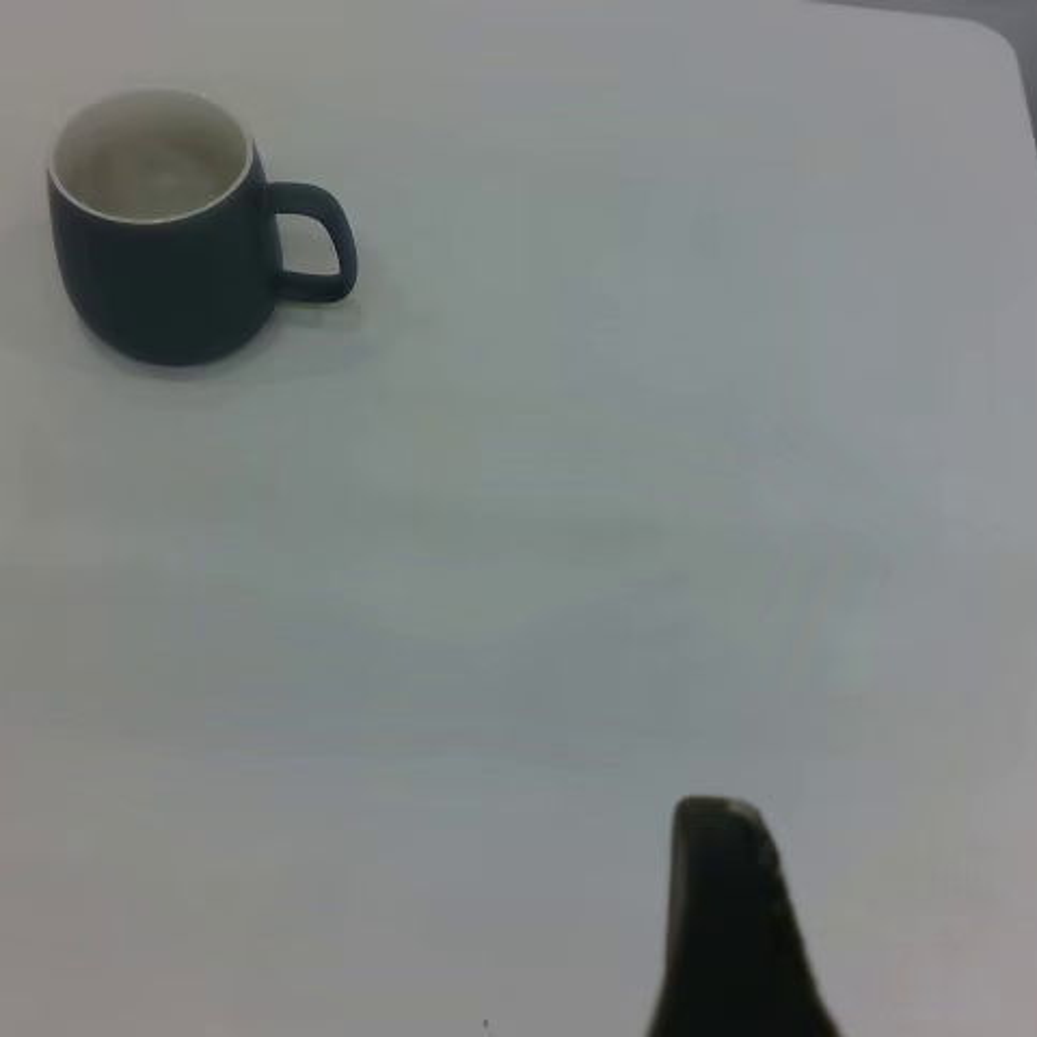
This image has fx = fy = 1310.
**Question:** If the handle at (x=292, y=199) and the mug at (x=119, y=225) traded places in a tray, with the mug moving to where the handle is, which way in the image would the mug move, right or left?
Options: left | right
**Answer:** right

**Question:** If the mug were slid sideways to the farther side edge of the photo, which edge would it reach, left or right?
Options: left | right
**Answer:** right

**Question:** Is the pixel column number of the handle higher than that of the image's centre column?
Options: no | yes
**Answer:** no

